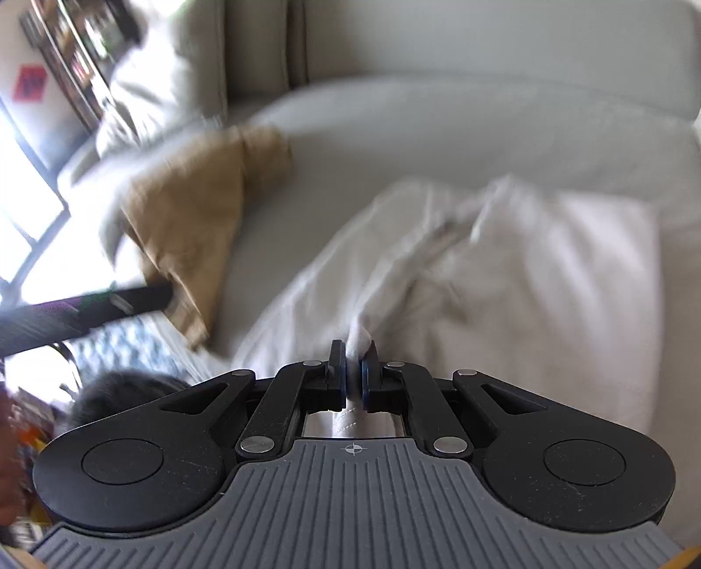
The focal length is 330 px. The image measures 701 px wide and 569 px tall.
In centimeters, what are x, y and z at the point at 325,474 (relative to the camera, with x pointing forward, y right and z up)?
(5.0, -0.6, -3.4)

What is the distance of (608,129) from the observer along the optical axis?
309 mm

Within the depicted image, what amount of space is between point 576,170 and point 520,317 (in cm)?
22.4

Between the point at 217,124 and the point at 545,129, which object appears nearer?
the point at 545,129

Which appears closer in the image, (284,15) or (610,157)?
(610,157)

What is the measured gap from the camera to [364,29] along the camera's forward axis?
1.822ft

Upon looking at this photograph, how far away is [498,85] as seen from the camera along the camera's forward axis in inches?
17.52

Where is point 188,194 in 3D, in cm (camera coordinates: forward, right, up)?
(29.8, -17.7, 8.8)

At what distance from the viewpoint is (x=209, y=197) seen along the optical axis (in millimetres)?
300

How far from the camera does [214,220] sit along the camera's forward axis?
29.9 centimetres

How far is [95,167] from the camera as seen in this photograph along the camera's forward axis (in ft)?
3.289

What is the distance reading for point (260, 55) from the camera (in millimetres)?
649

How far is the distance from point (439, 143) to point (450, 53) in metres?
0.295

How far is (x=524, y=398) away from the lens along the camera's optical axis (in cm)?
7.3

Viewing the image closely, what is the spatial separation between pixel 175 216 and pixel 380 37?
1.842 feet

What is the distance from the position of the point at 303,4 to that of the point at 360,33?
0.681 ft

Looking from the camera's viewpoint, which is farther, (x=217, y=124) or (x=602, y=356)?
(x=217, y=124)
